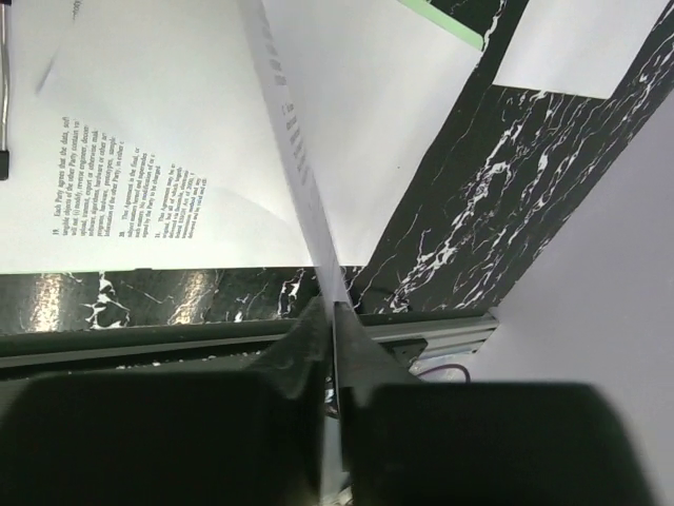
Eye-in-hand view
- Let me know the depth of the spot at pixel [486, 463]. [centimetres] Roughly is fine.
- 3 cm
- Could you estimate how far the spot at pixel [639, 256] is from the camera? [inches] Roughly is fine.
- 23 in
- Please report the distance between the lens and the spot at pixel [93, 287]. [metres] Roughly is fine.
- 0.27 m
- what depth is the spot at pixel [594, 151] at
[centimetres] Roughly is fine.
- 52 cm
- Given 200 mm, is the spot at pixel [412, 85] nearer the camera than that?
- no
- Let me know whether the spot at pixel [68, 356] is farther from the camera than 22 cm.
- yes
